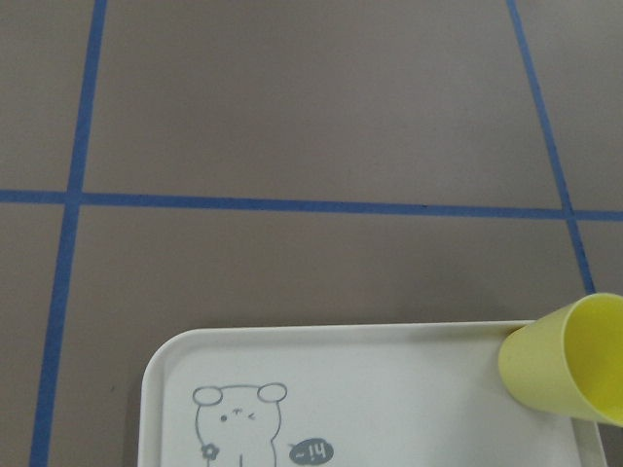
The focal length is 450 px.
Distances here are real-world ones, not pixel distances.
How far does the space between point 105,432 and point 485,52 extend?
45.2cm

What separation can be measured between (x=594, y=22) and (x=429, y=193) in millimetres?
309

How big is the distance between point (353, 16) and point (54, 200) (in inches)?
12.06

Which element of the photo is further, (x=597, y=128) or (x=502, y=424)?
(x=597, y=128)

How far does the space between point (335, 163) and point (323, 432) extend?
0.200 metres

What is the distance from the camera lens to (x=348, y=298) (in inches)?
13.00

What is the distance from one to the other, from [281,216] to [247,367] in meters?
0.112

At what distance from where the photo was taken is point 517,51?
45.1cm

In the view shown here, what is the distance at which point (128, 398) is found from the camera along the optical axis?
28.2 centimetres

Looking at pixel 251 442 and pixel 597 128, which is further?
pixel 597 128

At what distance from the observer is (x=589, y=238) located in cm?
38.7

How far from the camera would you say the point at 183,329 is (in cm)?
30.2

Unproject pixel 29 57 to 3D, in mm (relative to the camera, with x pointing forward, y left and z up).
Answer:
(350, 219, 139)

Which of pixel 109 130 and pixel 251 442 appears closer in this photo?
pixel 251 442

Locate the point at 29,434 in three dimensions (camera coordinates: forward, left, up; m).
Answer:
(0.265, 0.167, -0.117)

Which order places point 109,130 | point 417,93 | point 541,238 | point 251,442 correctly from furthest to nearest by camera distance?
1. point 417,93
2. point 541,238
3. point 109,130
4. point 251,442

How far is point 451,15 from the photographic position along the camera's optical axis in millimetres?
451

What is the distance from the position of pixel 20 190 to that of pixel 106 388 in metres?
0.151

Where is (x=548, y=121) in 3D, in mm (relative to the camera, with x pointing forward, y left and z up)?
(425, -223, 108)

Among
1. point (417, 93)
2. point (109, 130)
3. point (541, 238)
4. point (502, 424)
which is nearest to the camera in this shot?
point (502, 424)

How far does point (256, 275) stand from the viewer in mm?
323

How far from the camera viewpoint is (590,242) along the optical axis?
386 millimetres

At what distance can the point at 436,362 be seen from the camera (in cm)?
32.4
